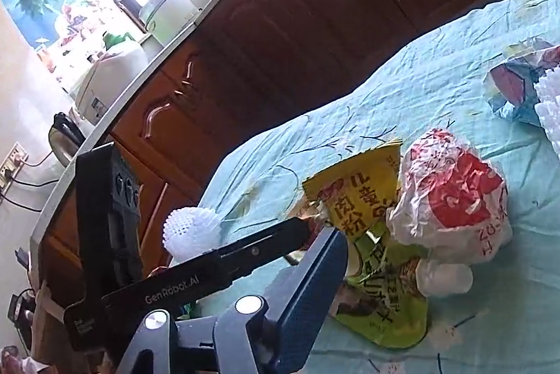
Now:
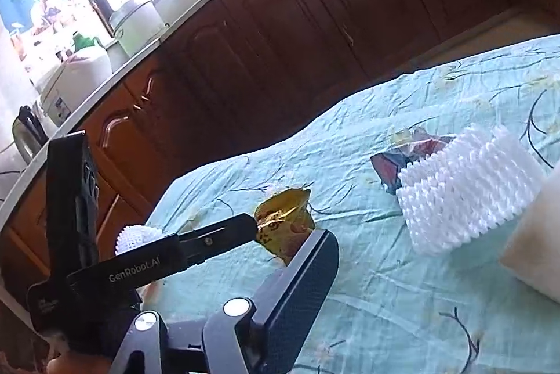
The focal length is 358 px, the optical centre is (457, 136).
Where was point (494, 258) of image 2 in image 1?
out of view
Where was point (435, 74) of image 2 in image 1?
[511, 4]
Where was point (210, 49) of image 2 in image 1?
[249, 24]
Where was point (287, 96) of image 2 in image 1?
[336, 61]
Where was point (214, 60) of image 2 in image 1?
[254, 34]
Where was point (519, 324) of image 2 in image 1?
out of view
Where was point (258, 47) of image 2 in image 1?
[299, 16]
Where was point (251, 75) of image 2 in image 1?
[296, 45]
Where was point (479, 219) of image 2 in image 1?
out of view
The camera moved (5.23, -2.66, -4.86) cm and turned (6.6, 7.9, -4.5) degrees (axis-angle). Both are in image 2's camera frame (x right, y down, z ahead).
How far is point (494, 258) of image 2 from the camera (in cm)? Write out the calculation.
Match in image 1: out of view, so can't triangulate
Depth by eye ≈ 20.4 cm
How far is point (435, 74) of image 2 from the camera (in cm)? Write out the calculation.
Match in image 1: (511, 4)
Lens distortion: too large to triangulate
Depth by eye ≈ 51.9 cm
